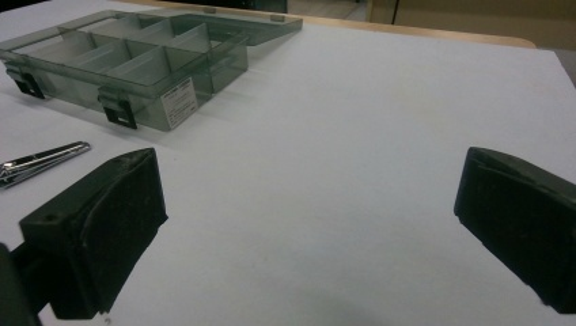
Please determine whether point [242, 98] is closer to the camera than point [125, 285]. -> no
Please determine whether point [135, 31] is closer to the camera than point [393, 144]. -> no
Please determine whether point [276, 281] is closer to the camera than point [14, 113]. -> yes
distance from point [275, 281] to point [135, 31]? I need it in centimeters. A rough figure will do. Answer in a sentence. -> The Euclidean distance from point [275, 281] to point [135, 31] measures 33 centimetres.
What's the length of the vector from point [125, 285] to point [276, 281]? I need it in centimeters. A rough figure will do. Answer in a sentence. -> The 3D distance between point [125, 285] and point [276, 281] comes to 7 centimetres.
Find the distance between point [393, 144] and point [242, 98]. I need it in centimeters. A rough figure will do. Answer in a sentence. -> A straight line from point [393, 144] to point [242, 98] would be 14 centimetres long.
